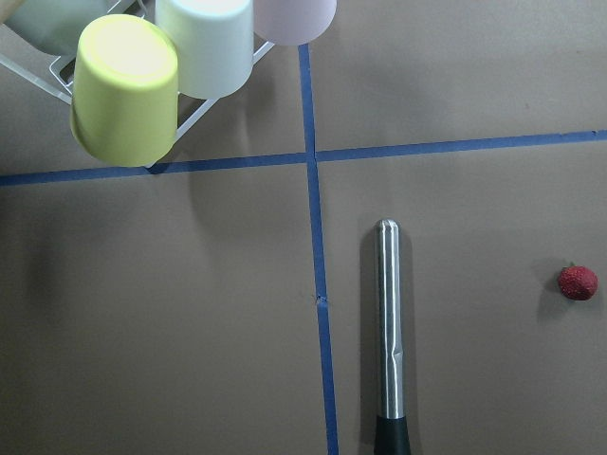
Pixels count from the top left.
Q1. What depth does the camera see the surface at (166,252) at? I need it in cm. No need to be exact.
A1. 41 cm

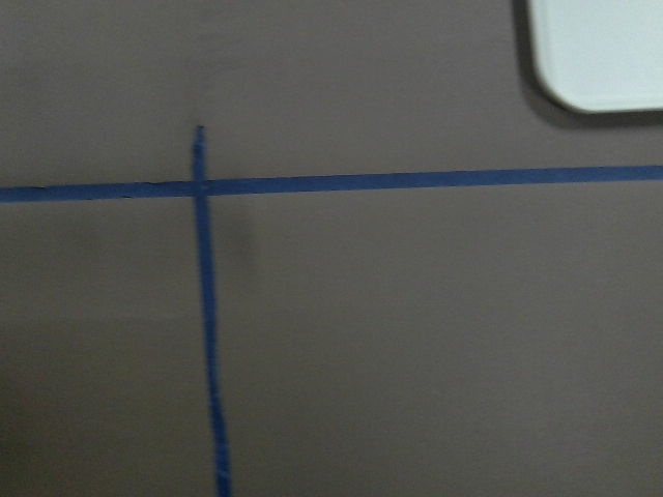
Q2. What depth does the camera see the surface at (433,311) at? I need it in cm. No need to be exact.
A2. 31 cm

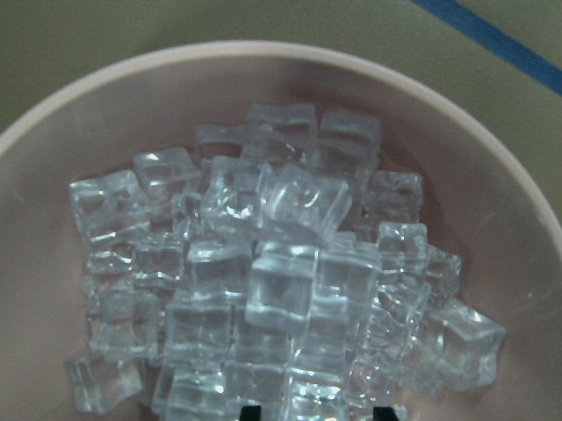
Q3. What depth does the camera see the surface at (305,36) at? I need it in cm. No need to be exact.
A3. 19 cm

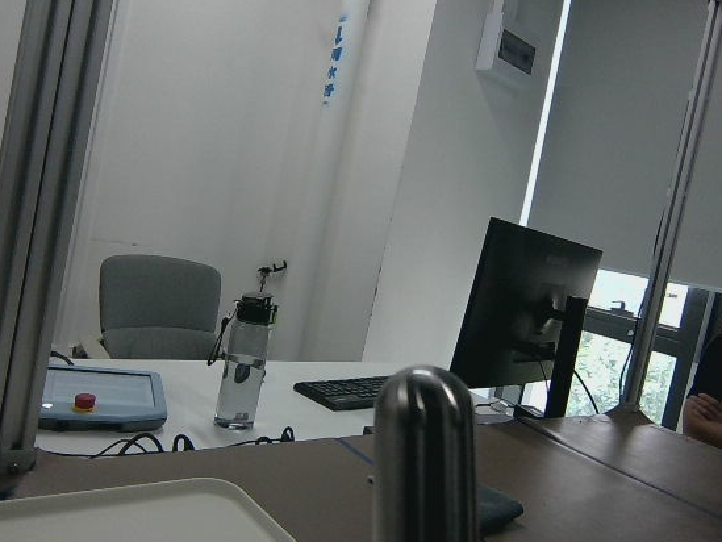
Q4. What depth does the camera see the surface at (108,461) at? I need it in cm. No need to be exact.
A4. 62 cm

